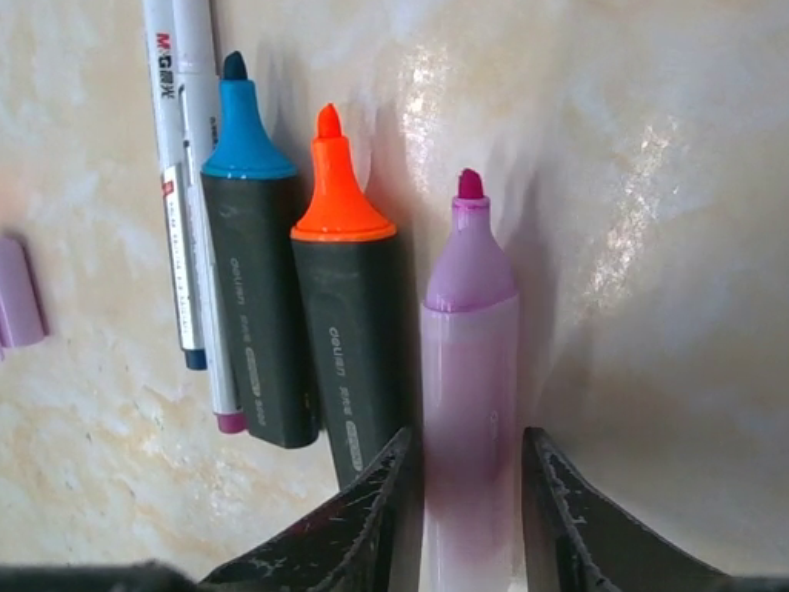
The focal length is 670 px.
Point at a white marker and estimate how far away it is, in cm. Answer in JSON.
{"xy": [196, 49], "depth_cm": 16.0}
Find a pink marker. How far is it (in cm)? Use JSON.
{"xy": [471, 300], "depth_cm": 12.9}
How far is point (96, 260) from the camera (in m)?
0.224
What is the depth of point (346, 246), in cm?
14.4
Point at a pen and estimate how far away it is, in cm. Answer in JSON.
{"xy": [249, 174], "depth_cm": 15.3}
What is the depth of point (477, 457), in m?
0.143
